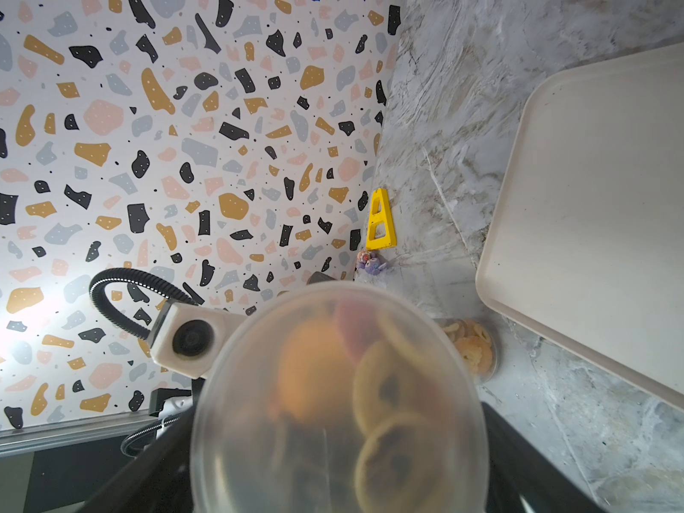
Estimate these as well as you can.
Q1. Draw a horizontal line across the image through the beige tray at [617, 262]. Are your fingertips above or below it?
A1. below

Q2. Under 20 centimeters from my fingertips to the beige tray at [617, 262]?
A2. nope

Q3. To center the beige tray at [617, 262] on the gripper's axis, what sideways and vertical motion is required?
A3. right by 26.5 centimeters; down by 4.1 centimeters

